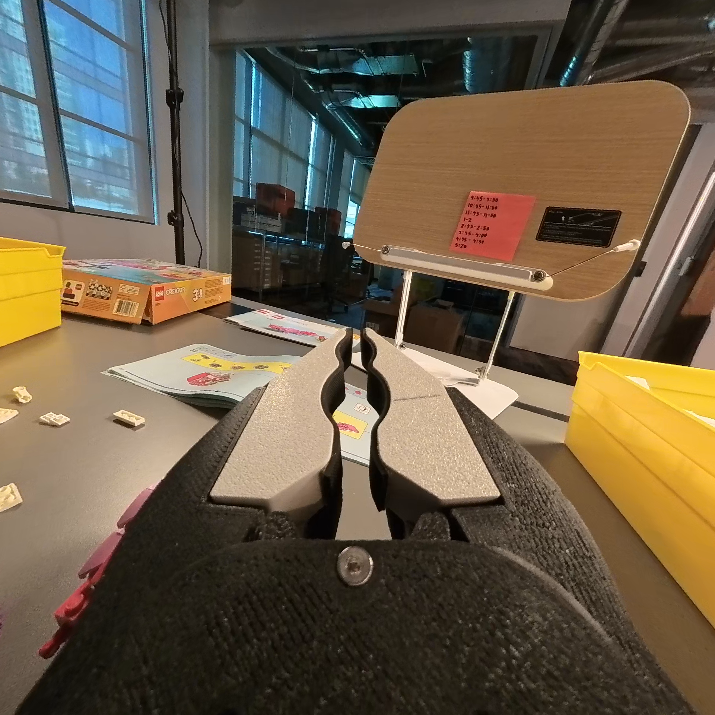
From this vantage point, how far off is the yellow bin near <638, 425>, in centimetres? 22.2 cm
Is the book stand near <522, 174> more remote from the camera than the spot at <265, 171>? no
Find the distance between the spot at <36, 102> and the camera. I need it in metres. 2.162 m
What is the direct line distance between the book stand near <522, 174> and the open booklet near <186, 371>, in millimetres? 457 mm
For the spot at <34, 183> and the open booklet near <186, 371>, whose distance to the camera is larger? the spot at <34, 183>
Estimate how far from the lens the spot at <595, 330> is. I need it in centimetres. 344.4 cm
